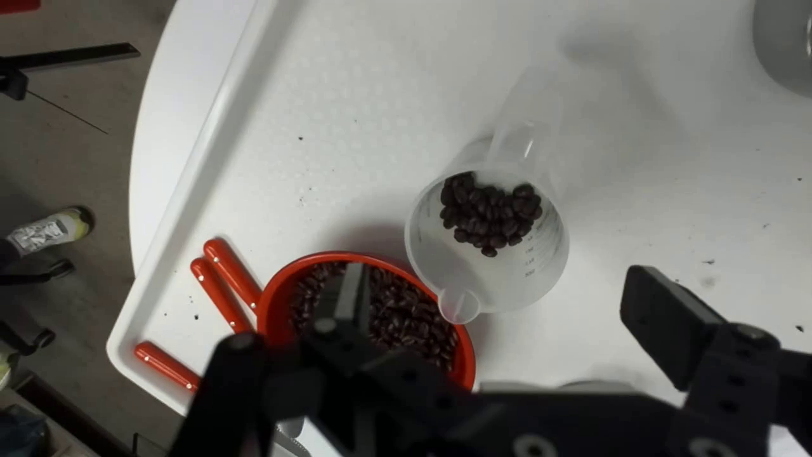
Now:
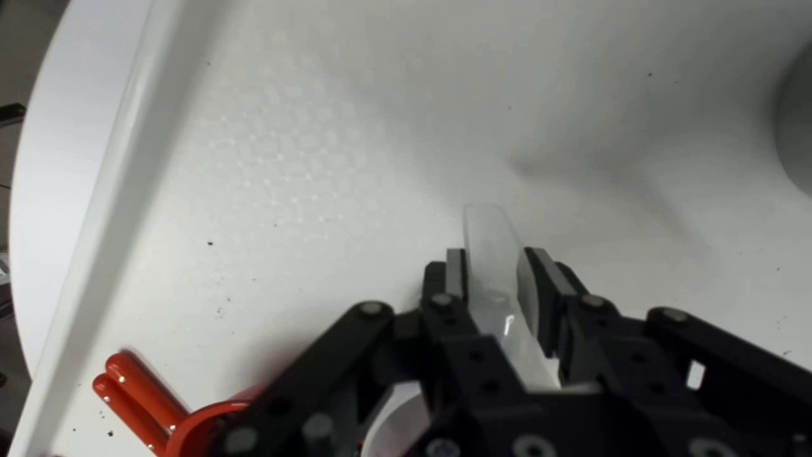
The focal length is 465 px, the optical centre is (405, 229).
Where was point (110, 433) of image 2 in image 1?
[196, 316]
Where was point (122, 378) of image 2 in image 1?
[215, 259]
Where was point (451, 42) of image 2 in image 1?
out of view
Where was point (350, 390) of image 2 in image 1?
on the gripper
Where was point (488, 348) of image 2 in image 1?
on the gripper
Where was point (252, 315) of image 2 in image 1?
[328, 203]
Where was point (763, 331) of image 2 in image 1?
[749, 209]
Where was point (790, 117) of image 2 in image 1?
[768, 20]
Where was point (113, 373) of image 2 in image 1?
[209, 255]
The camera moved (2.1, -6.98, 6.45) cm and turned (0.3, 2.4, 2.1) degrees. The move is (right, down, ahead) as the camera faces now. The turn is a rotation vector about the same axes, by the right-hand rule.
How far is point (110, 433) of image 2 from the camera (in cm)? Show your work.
Same point in image 1: (196, 316)
Lens distortion: small
With the camera's turn undone = (196, 316) rotated by (-0.3, -2.4, -2.1) degrees = (175, 328)
Shift in y = 328 - 433 = -105 px
Pixels from centre = 328 - 229 = 99 px
Depth = (focal length * move down - pixels from centre * move ahead) / shift = (465 * (-6.98) - 99 * 6.45) / (-105) = (-3245.7 - 638.55) / (-105) = -3884.25 / (-105) = 37.0 cm
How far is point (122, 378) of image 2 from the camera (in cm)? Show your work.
Same point in image 1: (215, 259)
Lens distortion: small
With the camera's turn undone = (215, 259) rotated by (-0.3, -2.4, -2.1) degrees = (193, 269)
Shift in y = 269 - 378 = -109 px
Pixels from centre = 269 - 229 = 40 px
Depth = (focal length * move down - pixels from centre * move ahead) / shift = (465 * (-6.98) - 40 * 6.45) / (-109) = (-3245.7 - 258) / (-109) = -3503.7 / (-109) = 32.1 cm
